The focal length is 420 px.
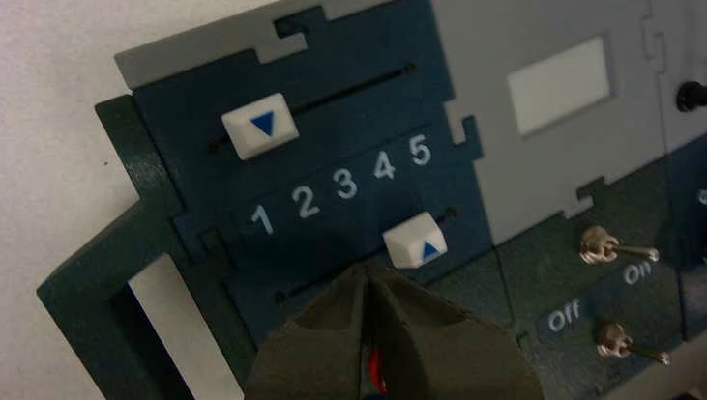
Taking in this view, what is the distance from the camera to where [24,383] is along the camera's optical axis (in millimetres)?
193

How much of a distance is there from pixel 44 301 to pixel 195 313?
10.3cm

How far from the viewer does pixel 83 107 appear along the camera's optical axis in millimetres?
183

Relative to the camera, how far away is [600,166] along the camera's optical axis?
0.18 m

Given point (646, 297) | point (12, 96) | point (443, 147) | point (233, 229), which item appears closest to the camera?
point (233, 229)

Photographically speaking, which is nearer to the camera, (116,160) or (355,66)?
(355,66)

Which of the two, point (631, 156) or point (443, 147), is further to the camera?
point (631, 156)

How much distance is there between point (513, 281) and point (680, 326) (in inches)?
4.72

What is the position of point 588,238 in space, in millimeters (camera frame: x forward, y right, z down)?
(186, 103, 17)

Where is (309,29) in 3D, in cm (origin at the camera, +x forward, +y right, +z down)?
(12.8, -1.3, -5.2)

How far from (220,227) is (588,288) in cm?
16.5

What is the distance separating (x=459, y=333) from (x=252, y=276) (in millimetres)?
74

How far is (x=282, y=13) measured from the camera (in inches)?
4.92

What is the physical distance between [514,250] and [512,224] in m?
0.01

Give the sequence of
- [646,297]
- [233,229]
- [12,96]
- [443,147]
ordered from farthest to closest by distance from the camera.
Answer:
[646,297] > [12,96] > [443,147] > [233,229]

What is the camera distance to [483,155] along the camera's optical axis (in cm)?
15.9

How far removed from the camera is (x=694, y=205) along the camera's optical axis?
0.687 feet

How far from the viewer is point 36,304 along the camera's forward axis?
0.621 feet

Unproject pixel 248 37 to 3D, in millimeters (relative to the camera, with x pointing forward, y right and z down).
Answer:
(122, -31, -48)

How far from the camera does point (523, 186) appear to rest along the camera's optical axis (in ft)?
0.56

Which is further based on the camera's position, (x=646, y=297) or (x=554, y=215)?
(x=646, y=297)

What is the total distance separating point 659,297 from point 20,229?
30.7 cm

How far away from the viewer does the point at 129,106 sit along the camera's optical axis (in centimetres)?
11.4
